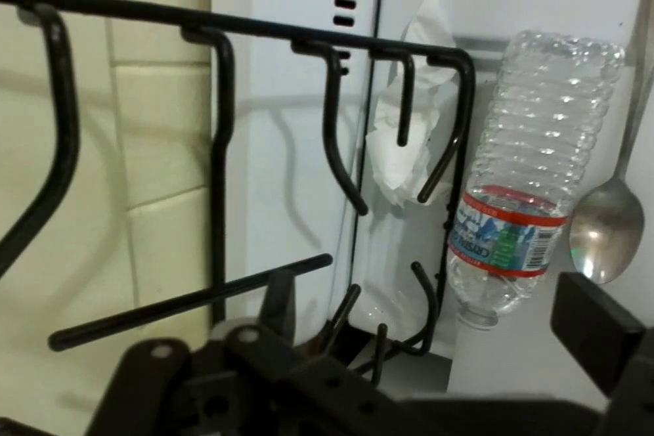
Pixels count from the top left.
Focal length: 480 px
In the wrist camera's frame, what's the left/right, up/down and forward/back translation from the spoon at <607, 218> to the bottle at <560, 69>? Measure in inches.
left 2, up 3, back 1

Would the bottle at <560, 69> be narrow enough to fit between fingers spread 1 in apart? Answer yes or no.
no

